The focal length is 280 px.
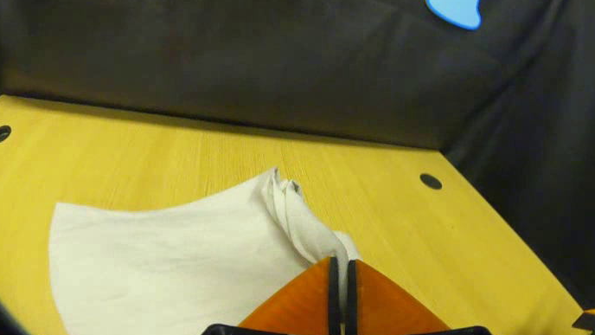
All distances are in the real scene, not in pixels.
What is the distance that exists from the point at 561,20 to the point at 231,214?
0.861 meters

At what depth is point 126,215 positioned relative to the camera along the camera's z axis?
0.262 meters

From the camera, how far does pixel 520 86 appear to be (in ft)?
1.640

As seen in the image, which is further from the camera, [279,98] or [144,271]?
[279,98]

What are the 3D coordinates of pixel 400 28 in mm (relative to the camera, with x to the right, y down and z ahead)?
(160, -255, 372)

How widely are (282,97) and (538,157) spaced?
26.08 inches

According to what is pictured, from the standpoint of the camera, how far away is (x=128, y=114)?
432mm

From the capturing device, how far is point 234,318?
0.659 ft

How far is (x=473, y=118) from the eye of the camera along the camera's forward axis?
22.20 inches

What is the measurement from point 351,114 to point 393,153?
16.1 cm

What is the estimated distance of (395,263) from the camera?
32.8cm

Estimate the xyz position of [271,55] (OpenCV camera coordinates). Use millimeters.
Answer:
(-43, -186, 381)

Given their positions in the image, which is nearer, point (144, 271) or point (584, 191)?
point (144, 271)

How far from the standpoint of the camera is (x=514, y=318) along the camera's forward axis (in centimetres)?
25.5

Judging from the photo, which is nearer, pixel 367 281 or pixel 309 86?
pixel 367 281

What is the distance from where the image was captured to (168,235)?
255 mm

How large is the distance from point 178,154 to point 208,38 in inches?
7.73

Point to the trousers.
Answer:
(293, 218)
